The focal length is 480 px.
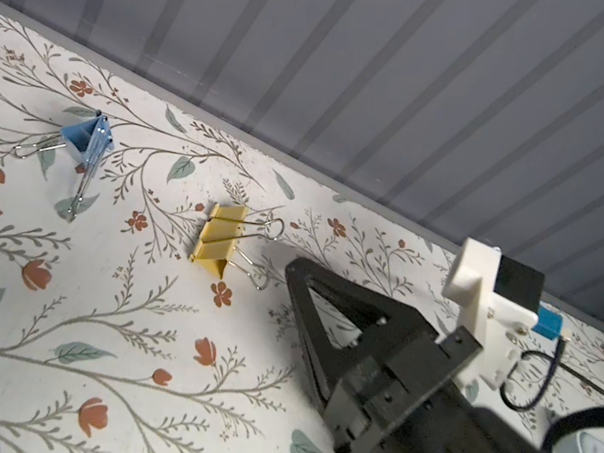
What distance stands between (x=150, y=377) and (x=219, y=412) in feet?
0.143

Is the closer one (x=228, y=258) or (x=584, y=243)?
(x=228, y=258)

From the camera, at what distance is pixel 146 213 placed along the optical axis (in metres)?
0.311

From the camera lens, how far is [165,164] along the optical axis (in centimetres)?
34.2

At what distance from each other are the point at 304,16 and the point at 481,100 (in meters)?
0.175

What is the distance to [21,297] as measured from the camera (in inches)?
9.21

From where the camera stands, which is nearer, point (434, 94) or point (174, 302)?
point (174, 302)

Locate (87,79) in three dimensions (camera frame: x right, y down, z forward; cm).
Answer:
(-16.2, -10.4, 33.4)

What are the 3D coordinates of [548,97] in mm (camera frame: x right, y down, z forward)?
(205, -106, 447)

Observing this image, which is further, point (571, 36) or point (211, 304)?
point (571, 36)

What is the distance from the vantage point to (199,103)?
1.422ft

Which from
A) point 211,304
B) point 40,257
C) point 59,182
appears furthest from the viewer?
point 211,304

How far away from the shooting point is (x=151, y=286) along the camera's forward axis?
0.942 ft

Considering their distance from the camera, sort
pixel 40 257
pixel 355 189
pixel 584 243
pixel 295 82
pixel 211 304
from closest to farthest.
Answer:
1. pixel 40 257
2. pixel 211 304
3. pixel 295 82
4. pixel 355 189
5. pixel 584 243

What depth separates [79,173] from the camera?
0.291 m

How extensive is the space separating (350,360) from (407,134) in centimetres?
25.9

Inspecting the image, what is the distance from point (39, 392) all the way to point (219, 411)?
98 mm

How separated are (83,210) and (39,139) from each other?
0.181 feet

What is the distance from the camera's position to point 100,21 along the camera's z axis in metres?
0.368

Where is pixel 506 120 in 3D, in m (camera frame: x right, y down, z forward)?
(0.178, -0.092, 0.465)

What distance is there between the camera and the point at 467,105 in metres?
0.450

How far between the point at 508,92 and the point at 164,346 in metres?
0.348

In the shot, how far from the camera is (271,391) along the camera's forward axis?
0.307m
